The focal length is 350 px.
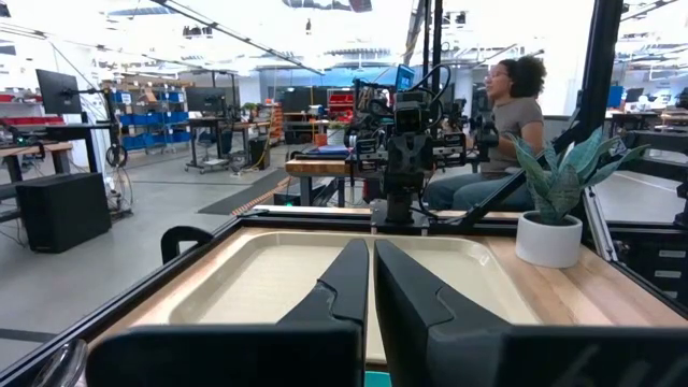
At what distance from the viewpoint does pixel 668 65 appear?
4215 millimetres

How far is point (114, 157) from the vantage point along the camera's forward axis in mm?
3829

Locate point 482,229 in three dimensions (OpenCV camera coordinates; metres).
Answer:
(0.289, 0.071, 0.740)

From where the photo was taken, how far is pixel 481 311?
0.06 m

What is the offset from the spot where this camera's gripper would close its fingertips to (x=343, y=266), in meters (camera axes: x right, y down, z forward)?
(-0.011, -0.002, -0.024)

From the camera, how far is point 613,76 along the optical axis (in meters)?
0.64

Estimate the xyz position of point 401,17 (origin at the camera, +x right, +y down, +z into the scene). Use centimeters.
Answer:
(77.3, -251.9, 488.1)

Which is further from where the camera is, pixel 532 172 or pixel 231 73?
pixel 231 73

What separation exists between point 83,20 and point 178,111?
5.161ft

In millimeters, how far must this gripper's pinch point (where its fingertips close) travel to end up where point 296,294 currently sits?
430

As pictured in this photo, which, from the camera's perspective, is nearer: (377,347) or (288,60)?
(377,347)

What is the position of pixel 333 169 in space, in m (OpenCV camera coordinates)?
(-0.065, -0.138, 1.777)

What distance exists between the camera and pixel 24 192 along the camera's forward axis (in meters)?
2.74

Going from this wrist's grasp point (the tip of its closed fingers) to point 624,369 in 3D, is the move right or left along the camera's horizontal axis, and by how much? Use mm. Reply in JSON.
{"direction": "right", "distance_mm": 19}

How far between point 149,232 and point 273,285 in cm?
324.5

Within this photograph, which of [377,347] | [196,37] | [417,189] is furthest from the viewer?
[196,37]

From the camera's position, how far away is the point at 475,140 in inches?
23.13

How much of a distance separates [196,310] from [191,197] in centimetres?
436.0

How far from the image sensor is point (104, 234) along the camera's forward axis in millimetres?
3227

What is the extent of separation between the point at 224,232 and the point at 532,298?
0.57 m

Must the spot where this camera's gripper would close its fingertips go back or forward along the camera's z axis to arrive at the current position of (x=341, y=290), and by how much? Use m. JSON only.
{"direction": "back", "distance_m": 0.038}

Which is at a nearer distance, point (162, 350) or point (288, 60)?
point (162, 350)

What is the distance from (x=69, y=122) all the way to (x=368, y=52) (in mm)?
3815

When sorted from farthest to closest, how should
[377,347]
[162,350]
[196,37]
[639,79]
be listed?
[196,37], [639,79], [377,347], [162,350]

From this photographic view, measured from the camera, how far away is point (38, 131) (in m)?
3.27

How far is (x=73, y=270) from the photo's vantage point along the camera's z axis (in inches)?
100.48

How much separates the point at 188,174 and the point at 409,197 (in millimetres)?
5258
